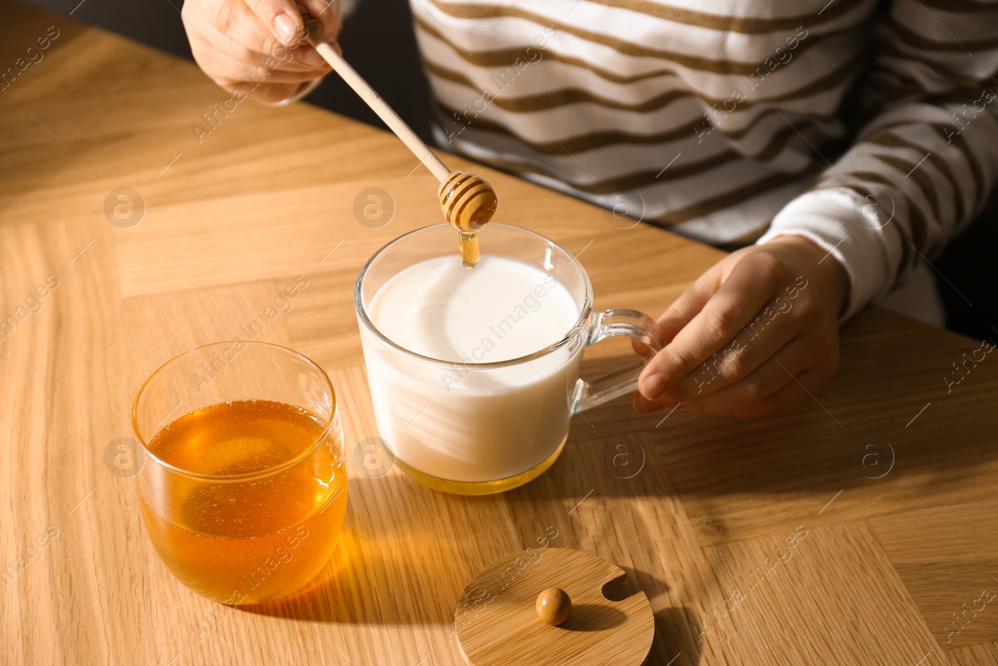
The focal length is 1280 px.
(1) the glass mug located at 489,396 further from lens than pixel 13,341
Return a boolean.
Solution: False
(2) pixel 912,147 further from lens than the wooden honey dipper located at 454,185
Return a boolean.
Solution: True
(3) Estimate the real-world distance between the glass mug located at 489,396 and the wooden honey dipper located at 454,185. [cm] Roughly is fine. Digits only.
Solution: 8
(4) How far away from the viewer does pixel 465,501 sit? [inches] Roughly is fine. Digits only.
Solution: 21
